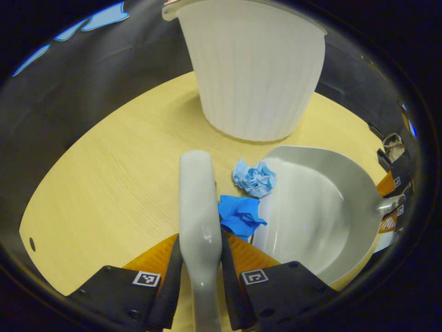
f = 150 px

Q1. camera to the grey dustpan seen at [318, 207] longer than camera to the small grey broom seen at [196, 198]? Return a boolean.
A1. True

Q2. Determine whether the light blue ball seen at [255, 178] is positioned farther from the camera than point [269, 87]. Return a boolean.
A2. True

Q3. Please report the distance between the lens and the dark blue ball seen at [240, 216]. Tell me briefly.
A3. About 15 centimeters from the camera.

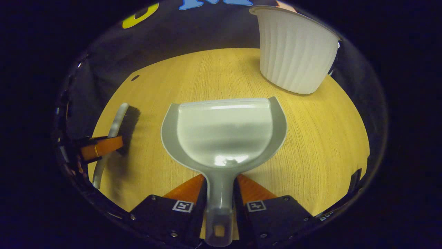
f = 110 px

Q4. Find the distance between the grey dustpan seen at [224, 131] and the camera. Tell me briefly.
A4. Somewhere near 17 centimeters.

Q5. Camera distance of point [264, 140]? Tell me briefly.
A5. Estimated at 16 centimeters.

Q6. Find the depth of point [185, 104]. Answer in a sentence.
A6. It's 20 centimeters away.

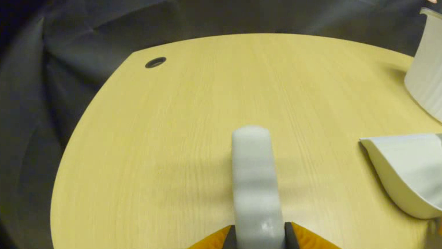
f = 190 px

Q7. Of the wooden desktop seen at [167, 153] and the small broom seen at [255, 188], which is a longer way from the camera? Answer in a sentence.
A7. The wooden desktop is deeper.

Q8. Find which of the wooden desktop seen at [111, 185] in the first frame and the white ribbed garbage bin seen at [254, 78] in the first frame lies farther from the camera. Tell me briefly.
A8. The wooden desktop, by depth.

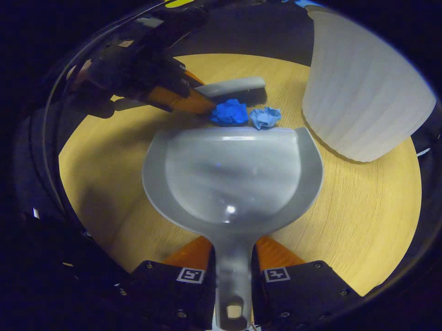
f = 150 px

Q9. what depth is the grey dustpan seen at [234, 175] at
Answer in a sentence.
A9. It's about 17 centimeters away.

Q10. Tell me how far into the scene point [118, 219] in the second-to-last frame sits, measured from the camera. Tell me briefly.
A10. About 17 centimeters from the camera.

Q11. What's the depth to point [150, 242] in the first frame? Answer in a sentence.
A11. The depth is 15 centimeters.

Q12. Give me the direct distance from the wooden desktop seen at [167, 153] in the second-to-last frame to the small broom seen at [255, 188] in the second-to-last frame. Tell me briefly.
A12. ~14 centimeters

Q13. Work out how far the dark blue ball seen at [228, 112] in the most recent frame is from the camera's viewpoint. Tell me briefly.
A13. Somewhere near 20 centimeters.

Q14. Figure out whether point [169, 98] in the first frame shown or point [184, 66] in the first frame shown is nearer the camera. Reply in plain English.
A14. Point [169, 98] in the first frame shown, by the look of it.

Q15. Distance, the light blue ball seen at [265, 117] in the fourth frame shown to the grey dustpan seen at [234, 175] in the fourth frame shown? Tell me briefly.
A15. Around 10 centimeters.

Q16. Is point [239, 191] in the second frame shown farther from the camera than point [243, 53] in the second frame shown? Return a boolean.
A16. False

